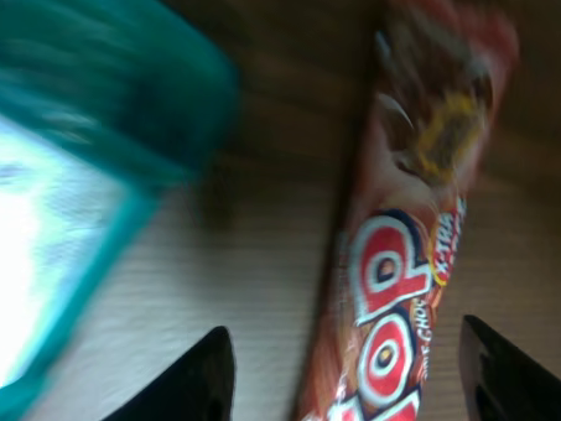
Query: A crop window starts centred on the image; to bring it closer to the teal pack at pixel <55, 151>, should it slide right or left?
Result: left
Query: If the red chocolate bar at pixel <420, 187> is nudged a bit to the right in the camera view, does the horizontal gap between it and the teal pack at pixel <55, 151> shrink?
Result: no
